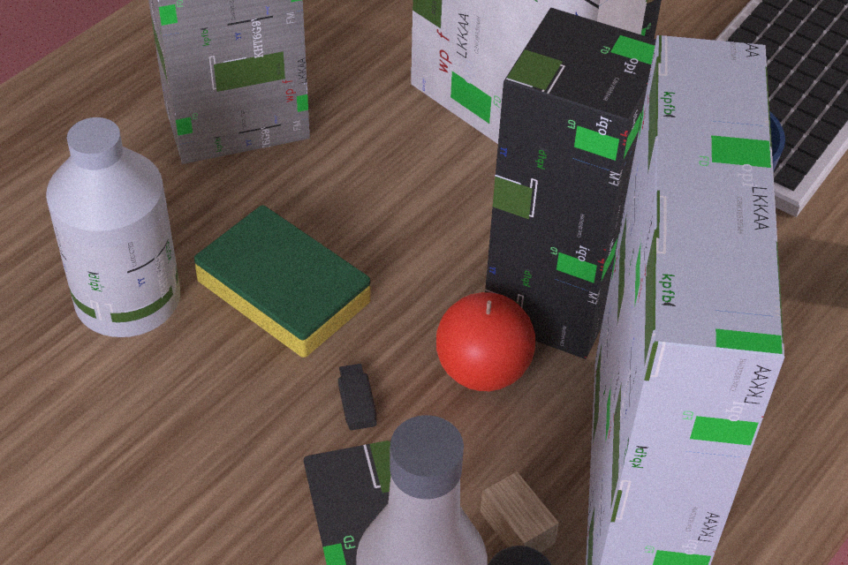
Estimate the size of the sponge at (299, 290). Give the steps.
Actual size ≈ 10.1 cm
Opposite edges: (222, 234), (344, 323)
Apparent size = √((344 - 222)² + (323 - 234)²) = 151 px
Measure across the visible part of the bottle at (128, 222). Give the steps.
Actual size ≈ 6.6 cm
Opposite edges: (57, 240), (167, 213)
Apparent size = √((167 - 57)² + (240 - 213)²) = 113 px
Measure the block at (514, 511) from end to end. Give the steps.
Actual size ≈ 4.6 cm
Opposite edges: (493, 484), (545, 549)
Apparent size = √((545 - 493)² + (549 - 484)²) = 83 px
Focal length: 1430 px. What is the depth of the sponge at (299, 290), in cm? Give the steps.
Distance = focal length · actual size / apparent size = 1430 · 10.1 / 151 = 95.6 cm
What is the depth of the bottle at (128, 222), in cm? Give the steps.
Distance = focal length · actual size / apparent size = 1430 · 6.6 / 113 = 83.5 cm
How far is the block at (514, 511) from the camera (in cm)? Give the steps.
Distance = focal length · actual size / apparent size = 1430 · 4.6 / 83 = 79.3 cm
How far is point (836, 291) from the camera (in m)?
0.944
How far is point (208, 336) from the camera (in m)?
0.908
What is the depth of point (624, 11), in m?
0.898
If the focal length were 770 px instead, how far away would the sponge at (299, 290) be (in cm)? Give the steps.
Distance = focal length · actual size / apparent size = 770 · 10.1 / 151 = 51.5 cm
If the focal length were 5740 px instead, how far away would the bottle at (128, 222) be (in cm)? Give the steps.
Distance = focal length · actual size / apparent size = 5740 · 6.6 / 113 = 335.3 cm
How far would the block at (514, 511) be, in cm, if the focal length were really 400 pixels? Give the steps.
Distance = focal length · actual size / apparent size = 400 · 4.6 / 83 = 22.2 cm
